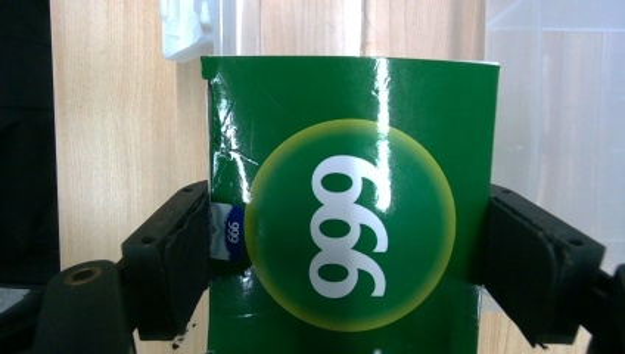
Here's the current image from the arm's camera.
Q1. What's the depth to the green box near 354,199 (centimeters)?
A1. 8.0

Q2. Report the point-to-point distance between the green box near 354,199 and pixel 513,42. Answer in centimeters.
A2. 24.4

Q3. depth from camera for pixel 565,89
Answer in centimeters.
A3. 24.8

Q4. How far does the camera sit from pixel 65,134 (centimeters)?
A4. 23.5

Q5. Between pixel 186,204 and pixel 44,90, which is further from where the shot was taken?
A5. pixel 44,90

